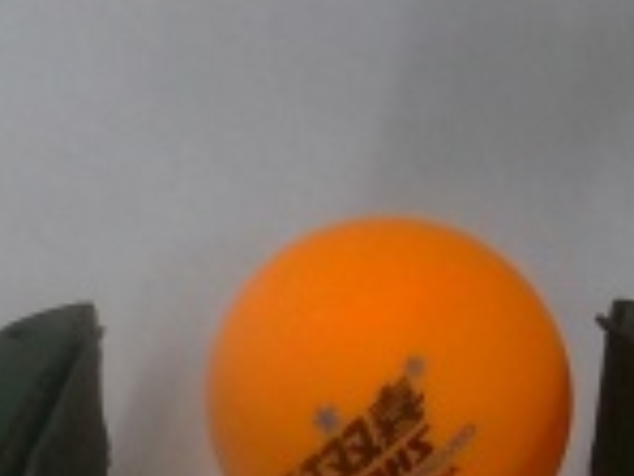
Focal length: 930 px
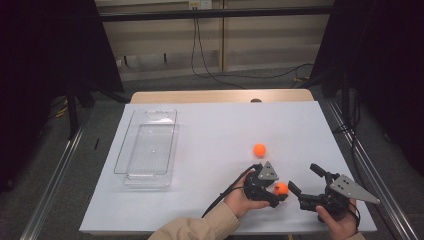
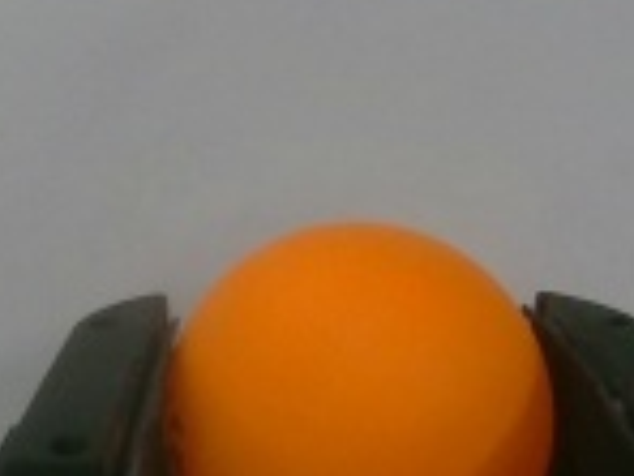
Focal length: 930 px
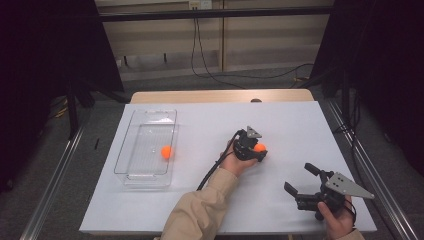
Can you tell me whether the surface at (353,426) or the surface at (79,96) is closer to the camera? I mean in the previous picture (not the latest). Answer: the surface at (353,426)
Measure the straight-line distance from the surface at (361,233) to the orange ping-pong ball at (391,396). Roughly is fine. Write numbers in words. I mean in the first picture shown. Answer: twenty-one millimetres
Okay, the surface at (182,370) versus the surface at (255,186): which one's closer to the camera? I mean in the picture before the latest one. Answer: the surface at (182,370)
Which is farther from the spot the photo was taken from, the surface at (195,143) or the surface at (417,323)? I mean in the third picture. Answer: the surface at (195,143)
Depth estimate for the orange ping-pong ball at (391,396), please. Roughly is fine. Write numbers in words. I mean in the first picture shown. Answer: eighty-five millimetres
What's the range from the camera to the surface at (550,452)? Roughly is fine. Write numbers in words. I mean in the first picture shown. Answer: ninety-three millimetres
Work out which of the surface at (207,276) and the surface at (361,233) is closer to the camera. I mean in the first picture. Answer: the surface at (361,233)
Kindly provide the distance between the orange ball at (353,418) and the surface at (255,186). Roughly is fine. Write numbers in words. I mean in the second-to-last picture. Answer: seventy-five millimetres
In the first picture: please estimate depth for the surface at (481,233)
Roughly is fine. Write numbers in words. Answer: one hundred fifty-six millimetres
